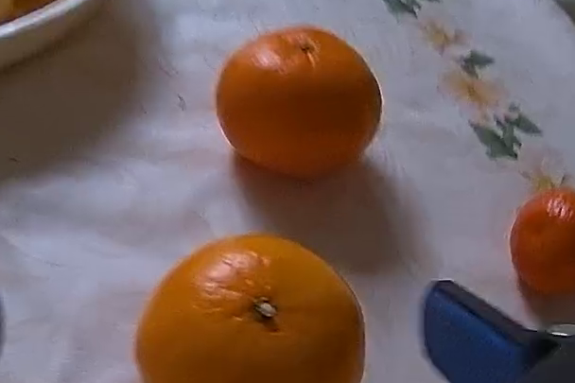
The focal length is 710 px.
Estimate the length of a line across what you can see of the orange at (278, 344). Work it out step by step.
Real span ≈ 5.5 cm
Endpoints: (135, 344), (363, 344)
Span in the image = 363 - 135 = 228 px
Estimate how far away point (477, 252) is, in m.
0.23
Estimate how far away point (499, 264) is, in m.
0.23
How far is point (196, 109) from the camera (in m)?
0.27
